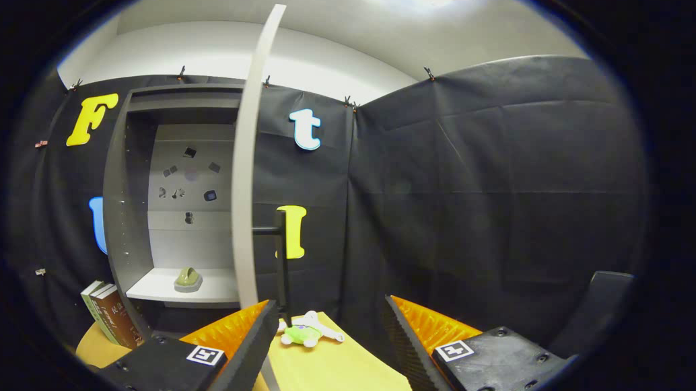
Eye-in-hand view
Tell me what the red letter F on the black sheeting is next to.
The F is yellow, not red; it's beside the grey cabinet.
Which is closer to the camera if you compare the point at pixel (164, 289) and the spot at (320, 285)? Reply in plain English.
Comparing the point at pixel (164, 289) with the spot at (320, 285), the nearer to the camera is the point at pixel (164, 289).
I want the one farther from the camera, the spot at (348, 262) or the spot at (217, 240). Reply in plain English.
Between the spot at (348, 262) and the spot at (217, 240), the greater distance from the camera belongs to the spot at (348, 262).
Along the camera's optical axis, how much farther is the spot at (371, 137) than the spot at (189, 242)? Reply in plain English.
Seen from the camera, the spot at (371, 137) lies further off than the spot at (189, 242) by about 585 mm.
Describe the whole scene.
A gripper with orange fingers faces a grey cabinet with its door open, showing a shoe-like object on a white surface inside. Black sheeting covers the walls, with yellow and blue letters hung on it. A small soft toy lies on a yellow surface in front, and some books stand at the left.
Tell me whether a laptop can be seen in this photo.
No, there isn't one.
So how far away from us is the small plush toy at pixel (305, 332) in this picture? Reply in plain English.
In camera coordinates, the small plush toy at pixel (305, 332) has a depth of 639 mm.
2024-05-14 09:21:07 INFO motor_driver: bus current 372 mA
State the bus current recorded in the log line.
The log line records a bus current of 372 mA.
